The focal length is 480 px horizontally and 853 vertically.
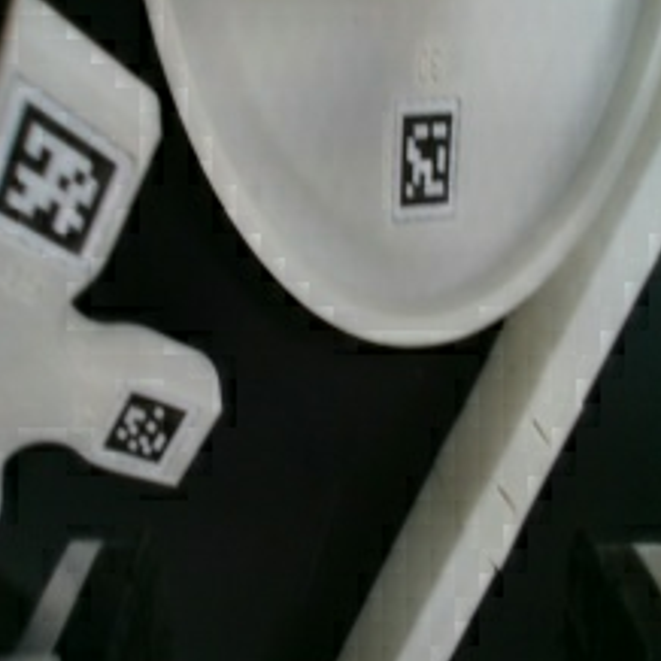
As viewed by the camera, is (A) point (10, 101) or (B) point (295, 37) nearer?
(A) point (10, 101)

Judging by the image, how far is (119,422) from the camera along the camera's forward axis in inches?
6.18

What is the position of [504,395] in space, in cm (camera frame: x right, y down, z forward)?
(7.3, 1.5, 20.0)

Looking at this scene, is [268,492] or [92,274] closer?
[92,274]

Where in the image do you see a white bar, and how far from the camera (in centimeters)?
(526, 447), 19.2 centimeters

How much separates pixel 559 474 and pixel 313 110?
158 millimetres

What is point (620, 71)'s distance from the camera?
19.1 centimetres

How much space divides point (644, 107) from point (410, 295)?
99 mm

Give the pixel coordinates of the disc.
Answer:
(328, 128)

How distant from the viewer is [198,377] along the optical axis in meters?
0.166

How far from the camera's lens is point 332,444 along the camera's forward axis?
0.669ft

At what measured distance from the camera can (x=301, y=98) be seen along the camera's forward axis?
0.560ft

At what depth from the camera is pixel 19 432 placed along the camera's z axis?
0.146m

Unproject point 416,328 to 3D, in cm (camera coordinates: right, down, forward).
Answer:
(3.3, 0.0, 18.4)

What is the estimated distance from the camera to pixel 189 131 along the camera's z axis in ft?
0.504

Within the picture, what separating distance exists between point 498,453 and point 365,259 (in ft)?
0.231

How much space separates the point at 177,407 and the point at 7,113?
0.246ft

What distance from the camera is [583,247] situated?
0.191 m
